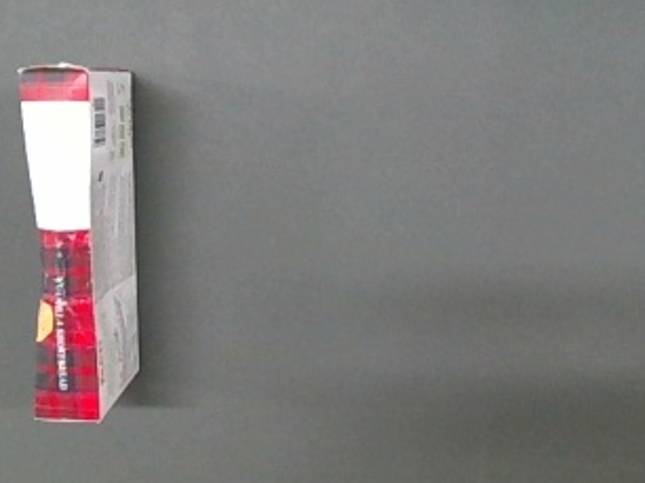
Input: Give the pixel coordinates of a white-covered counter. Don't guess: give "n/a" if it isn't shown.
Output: n/a
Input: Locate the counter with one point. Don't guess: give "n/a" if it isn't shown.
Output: (536, 51)
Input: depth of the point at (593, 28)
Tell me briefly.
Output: 517 millimeters from the camera.
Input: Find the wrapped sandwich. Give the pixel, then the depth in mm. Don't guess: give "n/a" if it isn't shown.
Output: n/a
